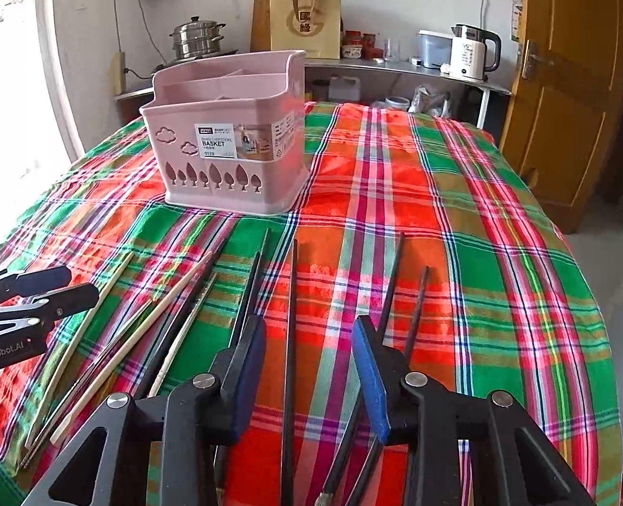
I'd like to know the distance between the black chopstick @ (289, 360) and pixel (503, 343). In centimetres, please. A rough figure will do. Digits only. 14
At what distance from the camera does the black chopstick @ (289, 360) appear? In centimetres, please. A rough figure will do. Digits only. 16
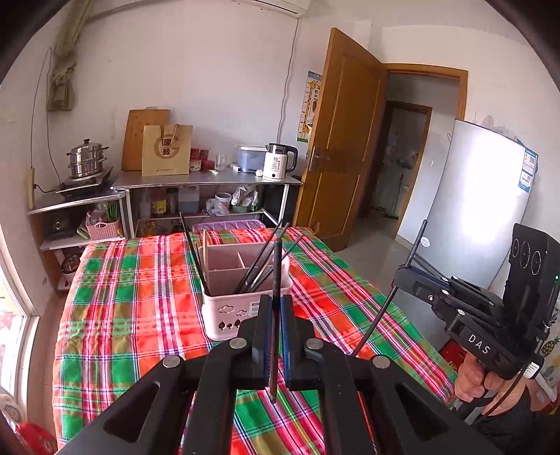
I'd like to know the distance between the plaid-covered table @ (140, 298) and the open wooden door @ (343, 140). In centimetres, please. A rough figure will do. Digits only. 161
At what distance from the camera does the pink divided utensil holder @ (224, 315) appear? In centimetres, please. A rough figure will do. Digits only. 33
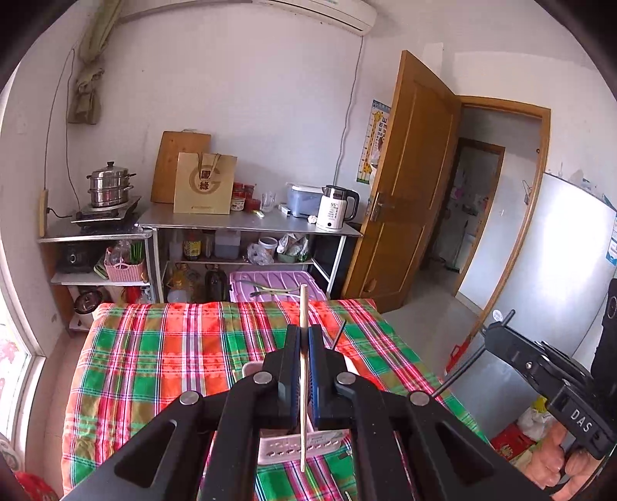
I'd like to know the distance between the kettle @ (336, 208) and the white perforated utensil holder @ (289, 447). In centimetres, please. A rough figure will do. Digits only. 113
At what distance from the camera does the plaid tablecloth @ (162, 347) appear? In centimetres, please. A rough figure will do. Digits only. 40
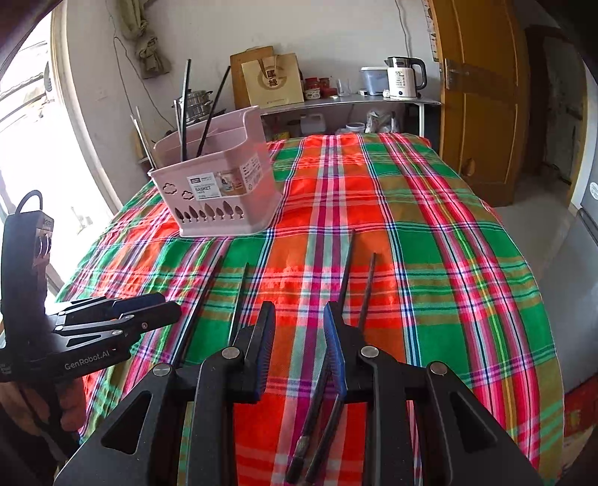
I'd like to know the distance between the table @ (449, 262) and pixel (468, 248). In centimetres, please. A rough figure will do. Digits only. 3
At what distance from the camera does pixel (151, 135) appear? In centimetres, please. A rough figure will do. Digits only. 126
